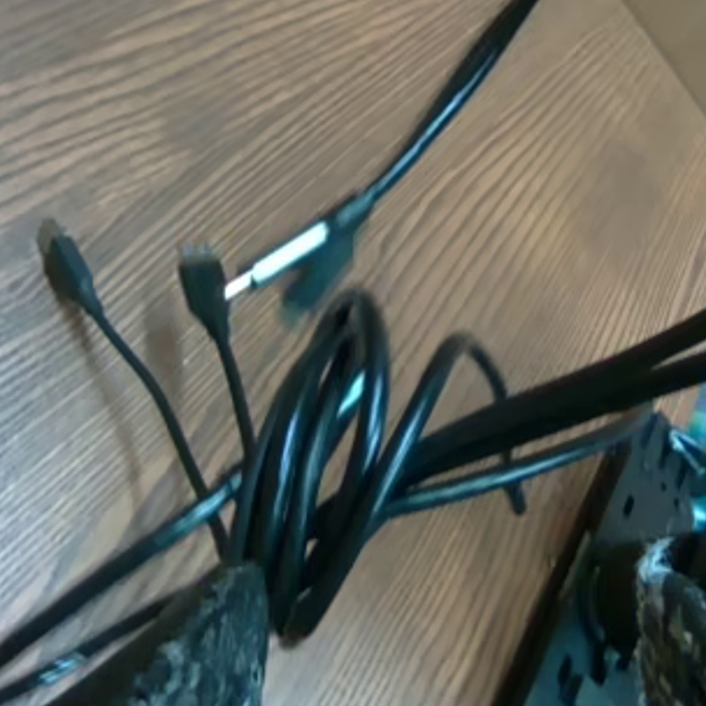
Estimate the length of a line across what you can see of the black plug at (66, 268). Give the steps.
Physical size ≈ 4.3 cm
Opposite edges: (44, 223), (88, 313)
Size in pixels = √((88 − 44)² + (313 − 223)²) = 100 px
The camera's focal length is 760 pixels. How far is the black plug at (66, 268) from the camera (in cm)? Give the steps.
Distance from the camera = focal length × physical size ÷ size in pixels = 760 × 4.3 ÷ 100 = 32.7 cm
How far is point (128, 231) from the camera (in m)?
0.34
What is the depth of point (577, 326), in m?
0.52
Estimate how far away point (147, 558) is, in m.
0.30
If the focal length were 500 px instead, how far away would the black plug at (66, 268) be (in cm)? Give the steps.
Distance from the camera = focal length × physical size ÷ size in pixels = 500 × 4.3 ÷ 100 = 21.5 cm
